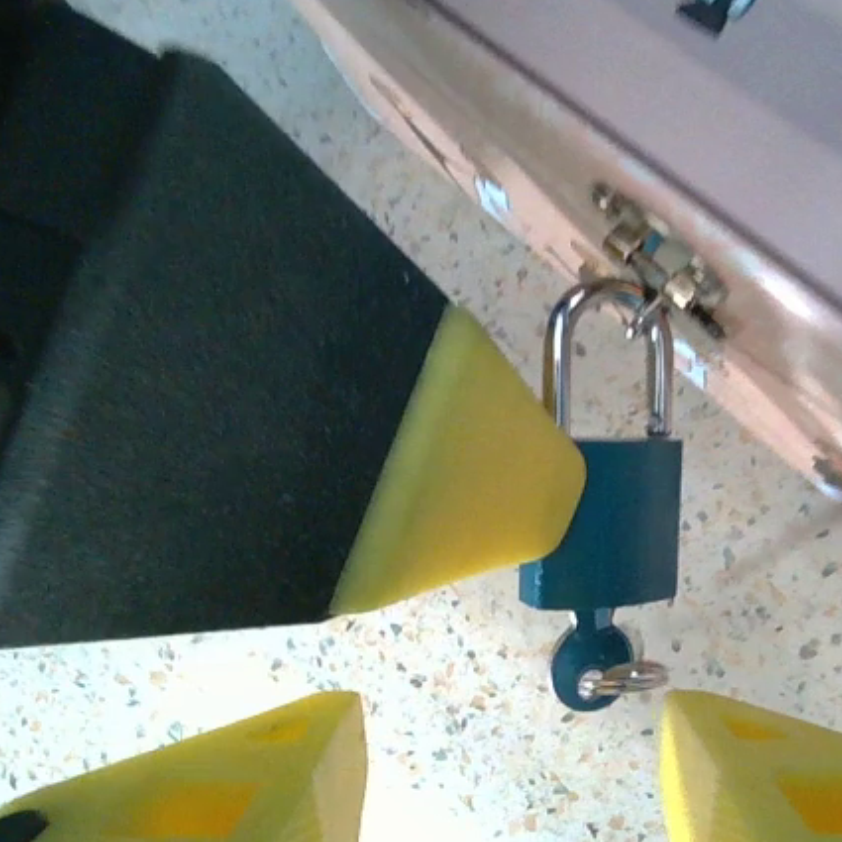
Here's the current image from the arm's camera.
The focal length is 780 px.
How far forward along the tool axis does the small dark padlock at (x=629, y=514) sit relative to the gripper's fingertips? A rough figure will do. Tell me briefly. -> The small dark padlock at (x=629, y=514): 0.03 meters.
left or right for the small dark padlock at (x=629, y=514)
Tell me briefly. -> Right for the small dark padlock at (x=629, y=514).
